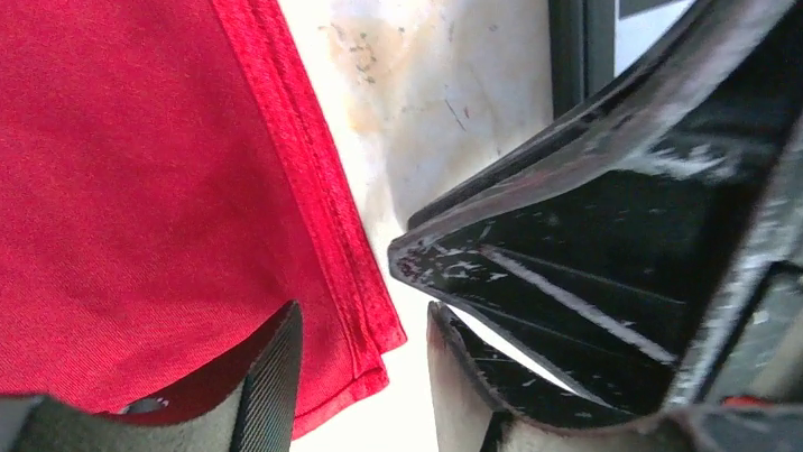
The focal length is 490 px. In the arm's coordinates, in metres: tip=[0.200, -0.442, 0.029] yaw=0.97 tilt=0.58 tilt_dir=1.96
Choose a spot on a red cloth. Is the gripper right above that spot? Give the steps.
Red cloth: at (117, 201)
Going straight down, the gripper lands at: (353, 298)
Offset right in the picture: about -0.063 m
Offset up in the picture: about 0.039 m
Picture right, in the arm's axes = (cos(yaw), sin(yaw)) = (cos(0.97), sin(0.97)) = (0.565, 0.825)
Picture up, in the arm's axes = (-sin(yaw), cos(yaw)) = (-0.825, 0.565)
Move = offset right * picture right + offset up * picture up = -0.063 * (0.565, 0.825) + 0.039 * (-0.825, 0.565) = (-0.068, -0.030) m
New position = tip + move = (0.200, -0.442) + (-0.068, -0.030) = (0.132, -0.472) m
Length of the move = sqrt((-0.068)^2 + (-0.030)^2) = 0.074 m
Lined up (within 0.02 m)? 0.074 >= 0.02, so no
